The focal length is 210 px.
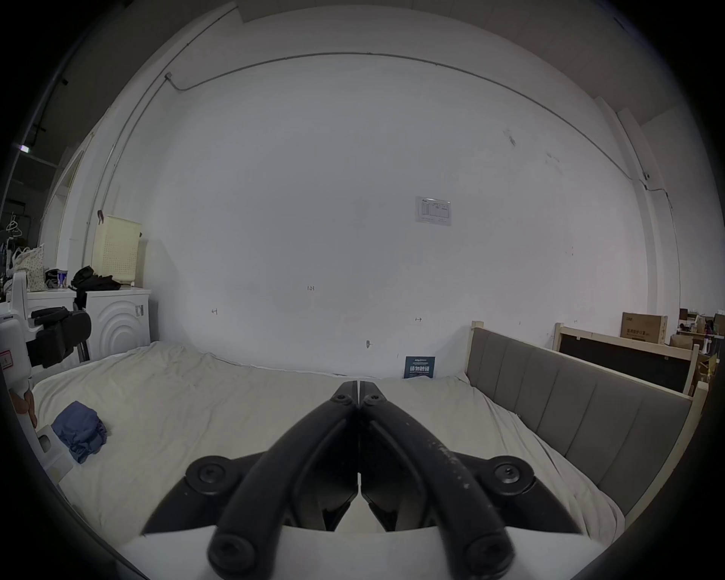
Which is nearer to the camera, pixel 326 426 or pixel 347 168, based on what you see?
pixel 326 426

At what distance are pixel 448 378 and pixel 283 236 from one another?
1249 mm

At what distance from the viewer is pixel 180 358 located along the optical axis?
867 mm

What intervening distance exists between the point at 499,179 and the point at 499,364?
123.4 cm

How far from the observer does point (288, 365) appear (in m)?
1.16

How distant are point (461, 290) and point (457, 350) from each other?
36.2 centimetres

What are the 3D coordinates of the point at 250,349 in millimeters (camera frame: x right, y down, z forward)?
(-682, 358, 1151)

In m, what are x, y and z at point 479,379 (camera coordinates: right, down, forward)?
(0.581, 0.443, 0.911)

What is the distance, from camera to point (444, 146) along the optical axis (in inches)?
46.39

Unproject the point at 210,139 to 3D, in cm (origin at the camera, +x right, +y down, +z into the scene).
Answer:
(-121.6, -120.8, 113.8)

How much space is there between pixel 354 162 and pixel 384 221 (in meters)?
0.43

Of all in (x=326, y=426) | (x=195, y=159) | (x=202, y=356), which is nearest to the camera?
(x=326, y=426)

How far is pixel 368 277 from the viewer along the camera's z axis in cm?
117.3

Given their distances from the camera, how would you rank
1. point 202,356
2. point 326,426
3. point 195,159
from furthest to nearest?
point 195,159 > point 202,356 > point 326,426

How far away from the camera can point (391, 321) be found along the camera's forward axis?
117.5cm

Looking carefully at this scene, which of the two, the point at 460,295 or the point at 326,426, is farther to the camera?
the point at 460,295

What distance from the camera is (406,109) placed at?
1.17 meters

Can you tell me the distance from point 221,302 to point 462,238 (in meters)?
1.54

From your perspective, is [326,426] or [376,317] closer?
[326,426]

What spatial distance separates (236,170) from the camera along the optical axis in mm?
1150

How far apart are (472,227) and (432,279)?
437mm

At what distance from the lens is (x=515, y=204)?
1187 mm

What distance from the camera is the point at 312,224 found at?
1.17 meters
